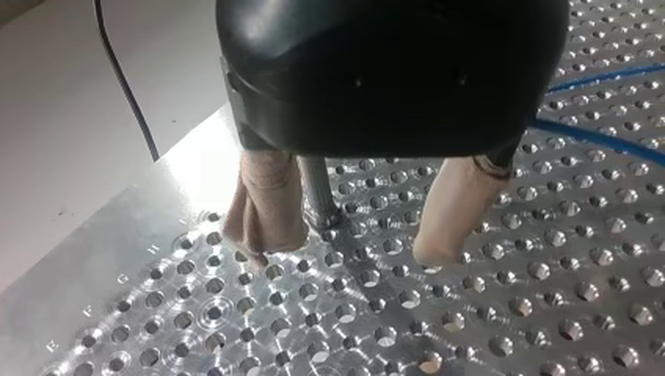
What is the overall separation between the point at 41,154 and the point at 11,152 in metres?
0.101

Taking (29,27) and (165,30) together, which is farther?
(29,27)

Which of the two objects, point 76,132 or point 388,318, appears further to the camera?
point 76,132

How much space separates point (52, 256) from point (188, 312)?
0.285 feet

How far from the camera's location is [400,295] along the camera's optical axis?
0.679 feet

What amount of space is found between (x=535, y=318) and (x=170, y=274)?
164 mm

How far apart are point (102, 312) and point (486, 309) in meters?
0.170

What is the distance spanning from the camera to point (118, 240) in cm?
24.5

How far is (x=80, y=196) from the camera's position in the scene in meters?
1.231

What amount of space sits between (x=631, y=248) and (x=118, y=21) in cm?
199.0

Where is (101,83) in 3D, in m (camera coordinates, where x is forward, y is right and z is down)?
(1.548, -0.766, -0.385)

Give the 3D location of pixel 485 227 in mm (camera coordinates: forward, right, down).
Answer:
(226, 70, 12)

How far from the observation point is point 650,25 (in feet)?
1.024

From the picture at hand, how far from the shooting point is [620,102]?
0.268m

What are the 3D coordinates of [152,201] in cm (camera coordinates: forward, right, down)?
(26.1, -10.1, -0.1)

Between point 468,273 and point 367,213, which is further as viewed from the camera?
point 367,213

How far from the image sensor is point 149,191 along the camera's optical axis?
266 mm

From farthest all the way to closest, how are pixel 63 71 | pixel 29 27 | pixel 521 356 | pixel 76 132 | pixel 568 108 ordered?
pixel 29 27, pixel 63 71, pixel 76 132, pixel 568 108, pixel 521 356

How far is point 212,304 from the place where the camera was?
21.5 cm

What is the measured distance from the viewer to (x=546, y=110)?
271mm

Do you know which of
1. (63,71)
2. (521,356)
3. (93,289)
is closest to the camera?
(521,356)

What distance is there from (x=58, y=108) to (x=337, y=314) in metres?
1.585

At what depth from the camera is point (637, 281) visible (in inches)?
7.79
